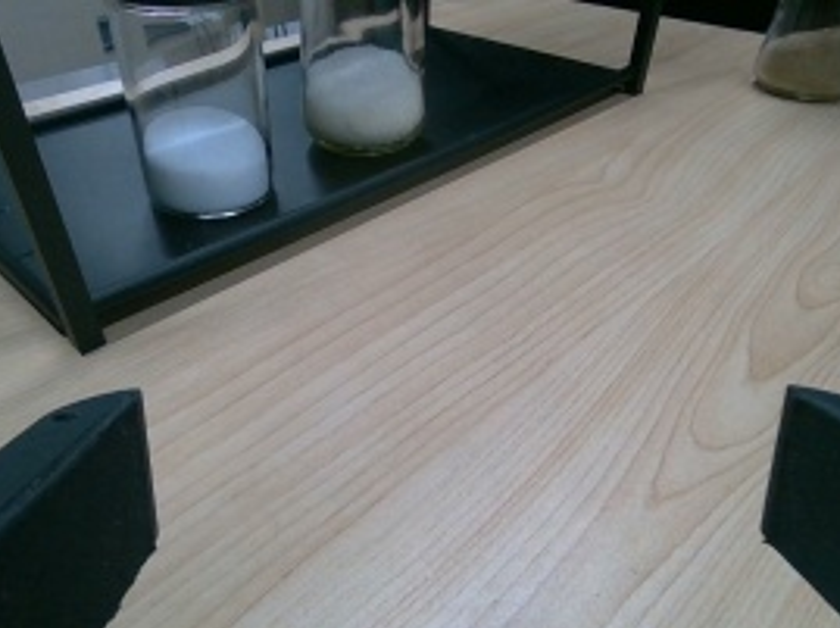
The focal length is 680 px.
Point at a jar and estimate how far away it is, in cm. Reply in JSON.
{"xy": [185, 42], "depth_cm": 24.8}
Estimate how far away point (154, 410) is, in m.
0.22
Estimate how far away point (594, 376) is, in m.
0.23
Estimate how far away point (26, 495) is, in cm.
6.9
